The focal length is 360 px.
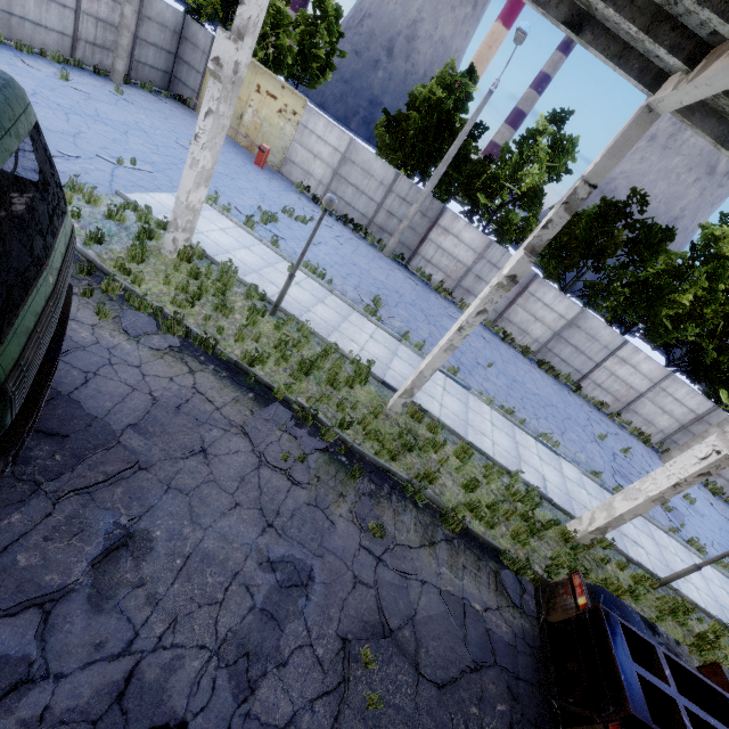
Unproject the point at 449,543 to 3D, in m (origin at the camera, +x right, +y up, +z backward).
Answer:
(1.70, -3.59, -7.29)

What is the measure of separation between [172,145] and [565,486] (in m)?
19.7

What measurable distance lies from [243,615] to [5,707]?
213cm

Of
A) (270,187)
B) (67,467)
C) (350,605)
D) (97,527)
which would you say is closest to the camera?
(97,527)

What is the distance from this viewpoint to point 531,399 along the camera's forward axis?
16062 mm

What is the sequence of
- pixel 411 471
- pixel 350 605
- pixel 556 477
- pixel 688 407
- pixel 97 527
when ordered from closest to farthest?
pixel 97 527
pixel 350 605
pixel 411 471
pixel 556 477
pixel 688 407

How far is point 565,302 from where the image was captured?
1944cm

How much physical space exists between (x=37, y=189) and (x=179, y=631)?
17.6ft

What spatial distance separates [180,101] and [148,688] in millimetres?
25734

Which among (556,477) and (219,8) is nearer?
(556,477)

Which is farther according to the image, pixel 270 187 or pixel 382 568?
pixel 270 187

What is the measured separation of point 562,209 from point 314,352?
6299 millimetres

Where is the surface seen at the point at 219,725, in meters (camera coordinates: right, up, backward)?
(-1.50, -3.73, -3.77)

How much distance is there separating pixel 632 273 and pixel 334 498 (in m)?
23.7

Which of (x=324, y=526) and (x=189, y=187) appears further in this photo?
(x=189, y=187)

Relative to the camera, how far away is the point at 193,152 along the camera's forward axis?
26.0 feet

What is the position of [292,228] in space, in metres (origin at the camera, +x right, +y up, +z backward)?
(-3.07, 5.79, -15.49)

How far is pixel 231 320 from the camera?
344 inches

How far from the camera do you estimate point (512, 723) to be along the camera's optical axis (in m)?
5.34

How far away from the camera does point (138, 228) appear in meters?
9.09

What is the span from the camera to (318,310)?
1145 cm

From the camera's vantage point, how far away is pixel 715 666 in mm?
6734

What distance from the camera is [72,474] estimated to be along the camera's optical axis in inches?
184
